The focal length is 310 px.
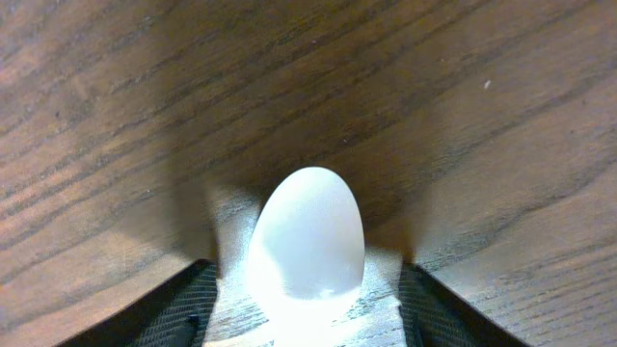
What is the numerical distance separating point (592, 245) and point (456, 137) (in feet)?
0.169

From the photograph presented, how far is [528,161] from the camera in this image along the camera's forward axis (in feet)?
0.265

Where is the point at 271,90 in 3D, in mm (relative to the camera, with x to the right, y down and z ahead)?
(-9, -21, 79)

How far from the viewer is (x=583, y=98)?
7.5 cm

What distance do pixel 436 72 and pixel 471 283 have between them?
0.063 metres

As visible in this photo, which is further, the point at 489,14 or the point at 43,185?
the point at 43,185

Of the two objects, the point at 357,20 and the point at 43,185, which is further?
the point at 43,185

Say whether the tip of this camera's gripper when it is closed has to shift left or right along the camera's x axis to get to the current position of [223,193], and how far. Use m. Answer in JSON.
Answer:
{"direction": "left", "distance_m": 0.023}

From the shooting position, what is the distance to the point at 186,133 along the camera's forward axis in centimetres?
8.5

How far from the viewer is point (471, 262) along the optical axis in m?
0.091

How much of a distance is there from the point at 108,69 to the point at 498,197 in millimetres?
109

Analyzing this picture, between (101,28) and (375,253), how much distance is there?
0.312 ft

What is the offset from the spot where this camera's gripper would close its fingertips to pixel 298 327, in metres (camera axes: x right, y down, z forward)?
(-0.002, 0.016, 0.007)

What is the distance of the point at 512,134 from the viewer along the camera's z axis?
0.258 feet

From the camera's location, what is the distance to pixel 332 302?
87mm

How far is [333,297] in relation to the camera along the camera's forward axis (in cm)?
8.6

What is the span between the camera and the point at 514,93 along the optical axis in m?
0.076

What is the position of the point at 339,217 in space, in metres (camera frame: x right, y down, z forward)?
(0.009, 0.012, 0.083)

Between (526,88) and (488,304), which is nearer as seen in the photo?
(526,88)

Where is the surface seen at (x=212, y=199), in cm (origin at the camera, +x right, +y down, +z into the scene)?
(-2.7, 0.8, 9.1)

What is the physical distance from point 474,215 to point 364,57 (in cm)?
5.3

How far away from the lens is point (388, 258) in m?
0.093

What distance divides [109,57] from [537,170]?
4.53 inches

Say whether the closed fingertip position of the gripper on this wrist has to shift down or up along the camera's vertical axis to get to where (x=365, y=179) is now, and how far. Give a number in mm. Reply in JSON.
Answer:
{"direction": "up", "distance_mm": 33}

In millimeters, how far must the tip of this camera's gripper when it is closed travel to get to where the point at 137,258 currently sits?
54
